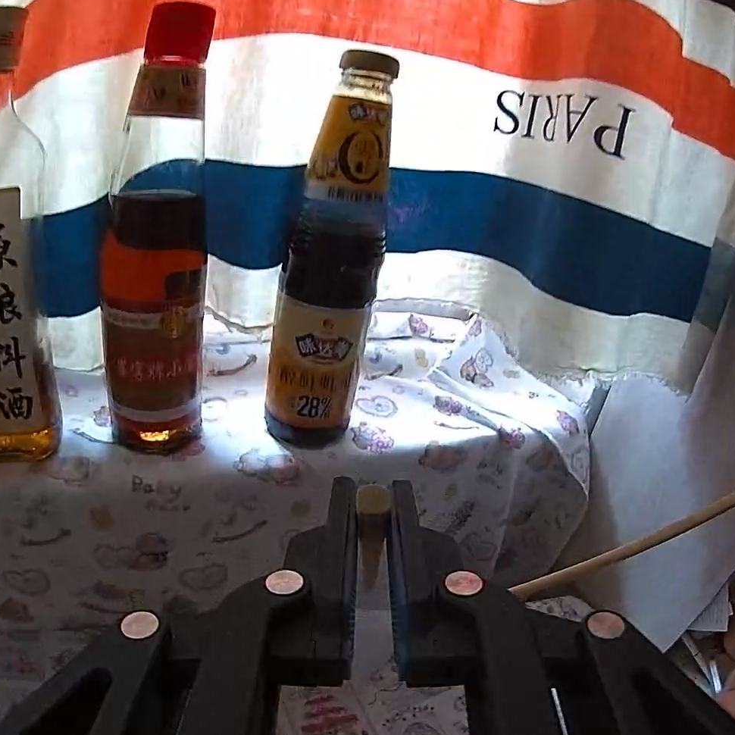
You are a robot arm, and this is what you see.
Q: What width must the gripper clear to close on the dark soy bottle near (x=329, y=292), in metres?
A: 0.053 m
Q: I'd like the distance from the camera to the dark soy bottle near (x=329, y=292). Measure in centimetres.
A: 25.3 cm
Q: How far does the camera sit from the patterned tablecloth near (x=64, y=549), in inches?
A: 9.1 in
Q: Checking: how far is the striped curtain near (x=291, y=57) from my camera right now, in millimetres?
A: 207 mm
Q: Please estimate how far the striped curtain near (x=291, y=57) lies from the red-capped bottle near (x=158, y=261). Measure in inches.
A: 5.2 in
